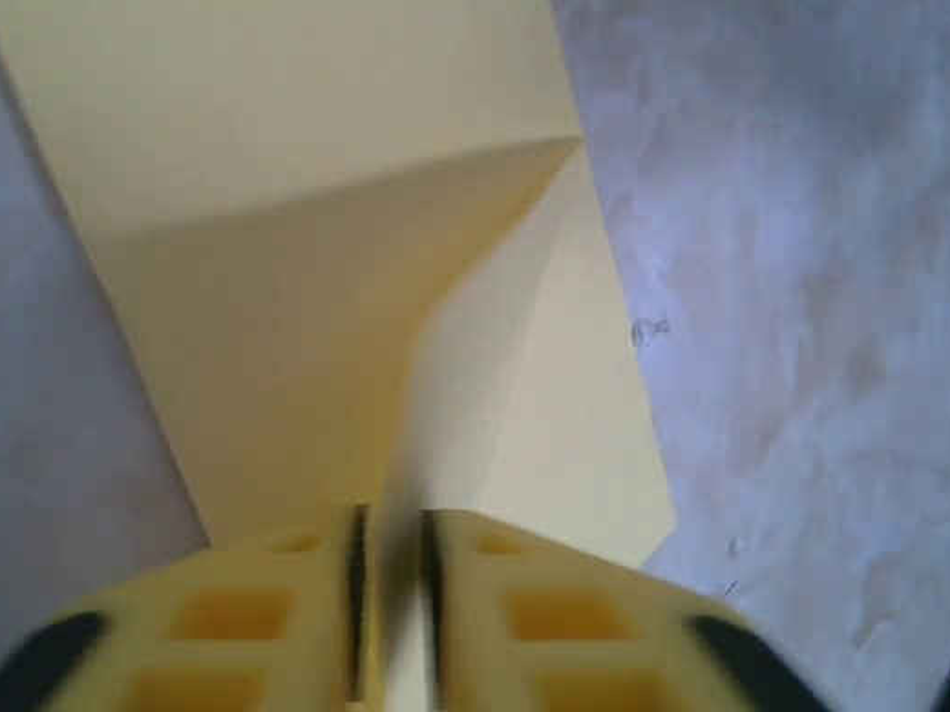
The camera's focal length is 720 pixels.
Query: How much should the hand move in the plane at right angles to the fingers to point right at the paper near (x=280, y=44)?
A: left by 1.7 centimetres, down by 5.7 centimetres
B: left by 1.7 centimetres, up by 5.7 centimetres
Result: B
Query: What advance is still needed to bring the fingertips level with the paper near (x=280, y=44)?
A: 8.2 centimetres
B: 2.0 centimetres
C: 16.8 centimetres
D: 4.0 centimetres
Result: D
